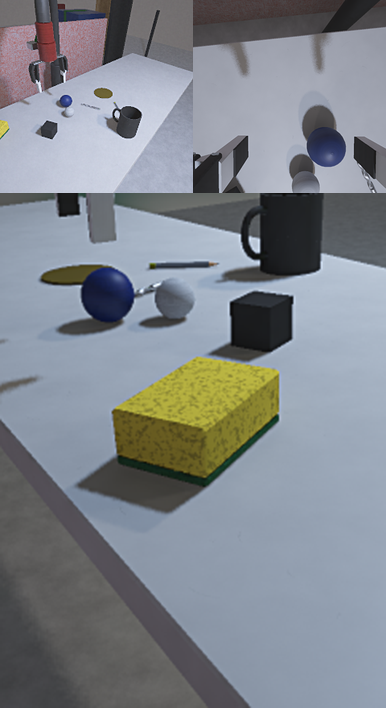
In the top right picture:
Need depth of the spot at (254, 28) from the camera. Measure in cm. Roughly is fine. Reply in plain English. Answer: The spot at (254, 28) appears at a camera distance of 89 centimeters.
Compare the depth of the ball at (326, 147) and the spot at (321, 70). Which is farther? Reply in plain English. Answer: In this photo, of the ball at (326, 147) and the spot at (321, 70), the more distant one is the spot at (321, 70).
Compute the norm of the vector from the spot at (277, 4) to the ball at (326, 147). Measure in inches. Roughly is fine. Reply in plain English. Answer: The actual distance between the spot at (277, 4) and the ball at (326, 147) is close to 30 inches.
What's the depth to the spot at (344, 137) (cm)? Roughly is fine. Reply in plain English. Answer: The distance from the camera to the spot at (344, 137) is 26 centimeters.
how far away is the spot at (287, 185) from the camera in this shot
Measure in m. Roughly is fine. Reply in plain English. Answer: From the lens, the spot at (287, 185) is about 0.26 meters away.
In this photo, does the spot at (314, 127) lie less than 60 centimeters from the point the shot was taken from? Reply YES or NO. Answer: YES
